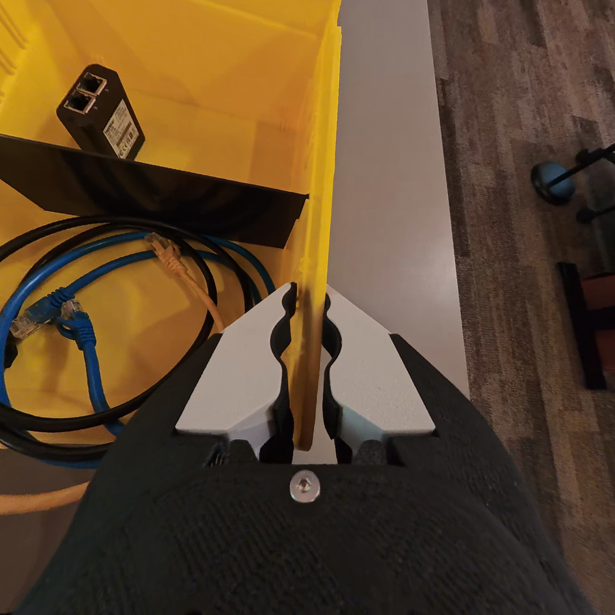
estimated depth of pixel (65,84)	20.3 cm.
distance camera to pixel (125,72)	22.2 cm.
estimated depth of pixel (373,283)	24.5 cm.
camera depth of pixel (48,450)	12.3 cm.
pixel (561,337) camera range	111.8 cm.
pixel (103,337) depth (from camera)	18.6 cm.
depth of pixel (235,154)	24.1 cm.
